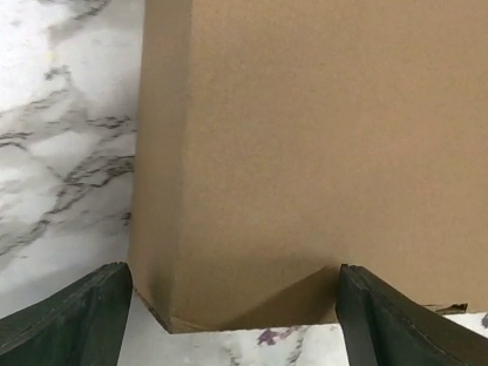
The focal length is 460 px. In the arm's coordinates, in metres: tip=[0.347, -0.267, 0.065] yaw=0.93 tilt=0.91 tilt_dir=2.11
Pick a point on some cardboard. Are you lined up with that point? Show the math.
Cardboard: pixel (365, 97)
Spot straight below the gripper: (233, 276)
Offset right in the image ≈ 0.042 m
Offset up in the image ≈ 0.057 m
Image right, in the arm's axes = (cos(yaw), sin(yaw)) = (cos(0.93), sin(0.93)) = (0.598, 0.802)
Image up, in the arm's axes = (-sin(yaw), cos(yaw)) = (-0.802, 0.598)
Move = offset right * image right + offset up * image up = 0.042 * (0.598, 0.802) + 0.057 * (-0.802, 0.598) = (-0.021, 0.068) m
New position = tip + move = (0.347, -0.267) + (-0.021, 0.068) = (0.326, -0.199) m
Distance to move = sqrt((-0.021)^2 + 0.068^2) = 0.071 m
Lined up (within 0.02 m)? 0.071 >= 0.02, so no
